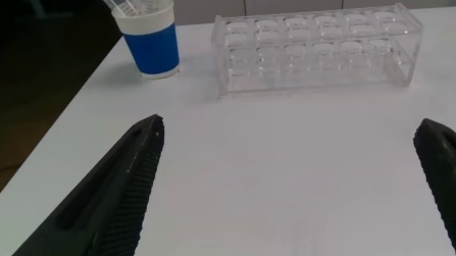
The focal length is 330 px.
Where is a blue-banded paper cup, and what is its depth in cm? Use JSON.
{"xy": [147, 30], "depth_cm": 40.8}
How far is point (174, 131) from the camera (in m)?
0.370
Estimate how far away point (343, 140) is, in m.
0.337
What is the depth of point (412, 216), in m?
0.262
